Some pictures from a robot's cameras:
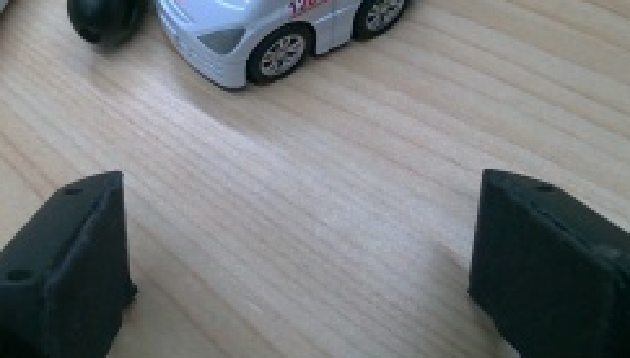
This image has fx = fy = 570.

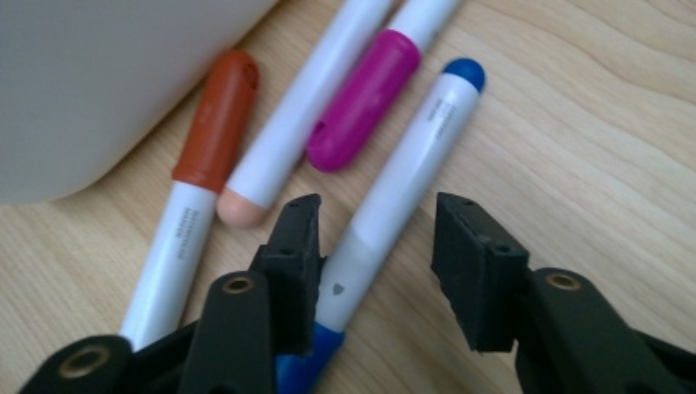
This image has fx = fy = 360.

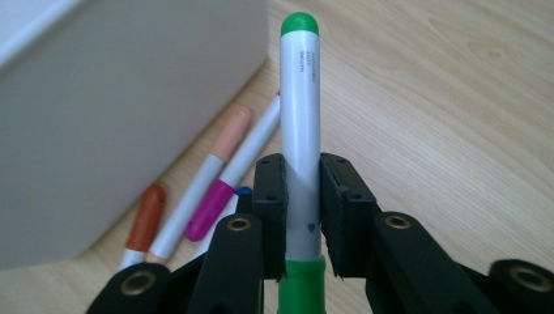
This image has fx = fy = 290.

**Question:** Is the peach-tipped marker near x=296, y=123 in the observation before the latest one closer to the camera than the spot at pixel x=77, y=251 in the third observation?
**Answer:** Yes

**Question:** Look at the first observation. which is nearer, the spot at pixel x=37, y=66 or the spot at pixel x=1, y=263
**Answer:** The spot at pixel x=1, y=263

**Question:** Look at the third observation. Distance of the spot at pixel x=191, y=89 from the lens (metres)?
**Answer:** 0.173 meters

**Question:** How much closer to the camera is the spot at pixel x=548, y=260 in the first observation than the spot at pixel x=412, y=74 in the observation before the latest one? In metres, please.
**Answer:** 0.036 meters

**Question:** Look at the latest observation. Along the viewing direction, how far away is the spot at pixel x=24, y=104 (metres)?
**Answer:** 0.097 meters

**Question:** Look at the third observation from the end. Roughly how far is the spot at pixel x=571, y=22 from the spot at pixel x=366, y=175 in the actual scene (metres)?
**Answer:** 0.071 meters

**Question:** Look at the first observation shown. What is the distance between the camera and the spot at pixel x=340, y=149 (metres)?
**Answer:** 0.123 meters

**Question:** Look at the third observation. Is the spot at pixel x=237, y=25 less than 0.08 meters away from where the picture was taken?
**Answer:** No

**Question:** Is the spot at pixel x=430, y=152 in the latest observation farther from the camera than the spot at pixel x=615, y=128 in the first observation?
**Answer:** Yes

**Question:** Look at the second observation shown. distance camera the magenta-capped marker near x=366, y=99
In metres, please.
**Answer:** 0.107 meters

